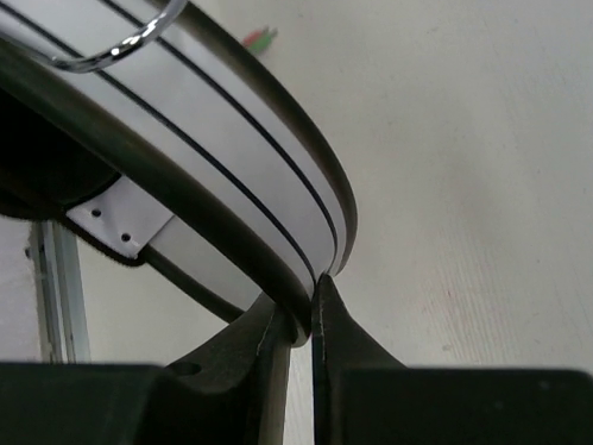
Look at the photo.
Find the depth of the spot at (300, 50). (Unit: centimetres) Answer: ~41.2 centimeters
Give me the direct distance from the spot at (300, 50) to the spot at (290, 149). (Unit: centimetres) Answer: ~33.2 centimeters
how far away is the spot at (340, 16) from the camera in this shot
(Unit: centimetres) Answer: ~40.9 centimeters
Which one's further back, the spot at (575, 315) or the spot at (65, 242)? Answer: the spot at (65, 242)
Pick the farther one: the spot at (290, 149) or the spot at (518, 212). Answer: the spot at (518, 212)
The spot at (561, 402) — depth in centimetres? Answer: ~3.1 centimeters
Can you measure the spot at (518, 212) to the spot at (561, 402) in centimetres? Answer: ~34.0 centimeters
For the log: distance between the spot at (65, 242) and the spot at (575, 315) in centimetres? Answer: ~42.3 centimeters
